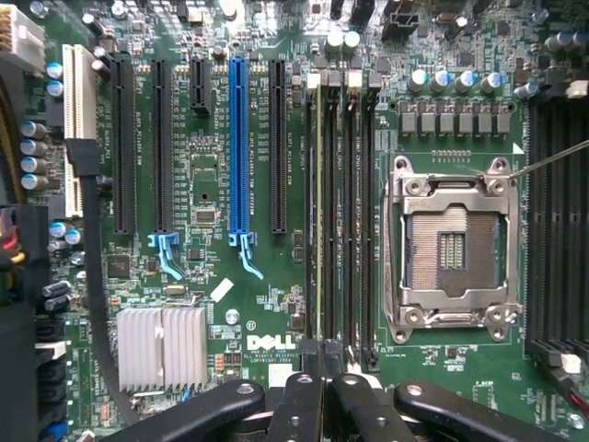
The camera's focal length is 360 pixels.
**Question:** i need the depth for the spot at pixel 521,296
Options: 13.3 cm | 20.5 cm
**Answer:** 20.5 cm

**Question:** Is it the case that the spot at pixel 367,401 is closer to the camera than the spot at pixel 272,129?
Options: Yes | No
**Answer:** Yes

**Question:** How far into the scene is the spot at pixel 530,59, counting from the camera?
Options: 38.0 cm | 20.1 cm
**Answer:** 20.1 cm

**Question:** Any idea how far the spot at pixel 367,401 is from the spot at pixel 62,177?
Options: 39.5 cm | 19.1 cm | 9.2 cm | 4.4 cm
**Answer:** 19.1 cm

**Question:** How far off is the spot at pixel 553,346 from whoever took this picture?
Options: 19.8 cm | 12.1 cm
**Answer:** 19.8 cm

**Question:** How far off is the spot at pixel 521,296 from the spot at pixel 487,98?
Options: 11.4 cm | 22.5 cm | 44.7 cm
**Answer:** 11.4 cm

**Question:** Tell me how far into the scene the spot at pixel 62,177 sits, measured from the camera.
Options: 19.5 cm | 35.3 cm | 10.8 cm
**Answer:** 19.5 cm

